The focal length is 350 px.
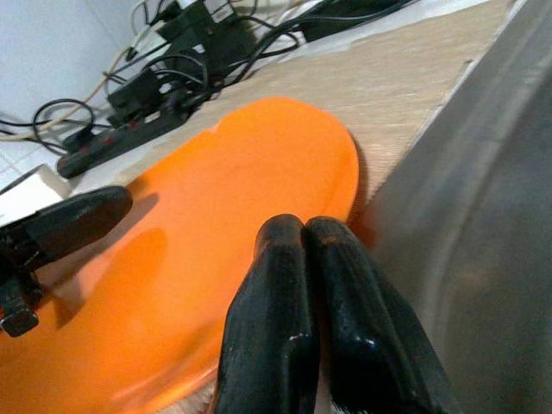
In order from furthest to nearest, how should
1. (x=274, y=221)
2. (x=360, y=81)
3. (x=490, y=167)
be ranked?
(x=360, y=81) > (x=490, y=167) > (x=274, y=221)

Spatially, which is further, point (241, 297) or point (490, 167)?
point (490, 167)

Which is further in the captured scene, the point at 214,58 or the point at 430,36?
the point at 214,58

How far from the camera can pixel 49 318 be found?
0.683 feet

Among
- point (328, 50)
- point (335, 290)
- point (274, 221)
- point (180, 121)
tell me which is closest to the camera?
point (335, 290)

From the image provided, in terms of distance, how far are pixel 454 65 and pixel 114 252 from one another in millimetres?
244

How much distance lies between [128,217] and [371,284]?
0.231 metres

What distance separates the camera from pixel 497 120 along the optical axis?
0.150 metres

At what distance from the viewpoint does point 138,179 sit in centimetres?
29.5

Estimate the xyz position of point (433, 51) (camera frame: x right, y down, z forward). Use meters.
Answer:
(0.108, -0.102, 0.232)

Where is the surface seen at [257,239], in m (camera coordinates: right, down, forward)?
(-0.004, 0.010, 0.088)

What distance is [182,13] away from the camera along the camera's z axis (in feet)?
1.717

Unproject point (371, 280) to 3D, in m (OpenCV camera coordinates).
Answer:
(0.019, 0.015, 0.066)

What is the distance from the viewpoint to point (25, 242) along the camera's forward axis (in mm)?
209

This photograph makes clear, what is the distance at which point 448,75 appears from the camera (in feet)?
0.638

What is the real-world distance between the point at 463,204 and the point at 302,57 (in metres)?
0.324

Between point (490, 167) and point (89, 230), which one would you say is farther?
point (89, 230)

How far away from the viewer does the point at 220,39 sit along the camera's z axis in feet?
1.778

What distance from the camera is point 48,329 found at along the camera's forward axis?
0.657 feet

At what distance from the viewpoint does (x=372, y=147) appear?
0.558 feet

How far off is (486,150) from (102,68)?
2.259ft

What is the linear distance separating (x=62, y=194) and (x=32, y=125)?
22.5 centimetres

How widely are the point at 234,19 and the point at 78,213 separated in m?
0.453
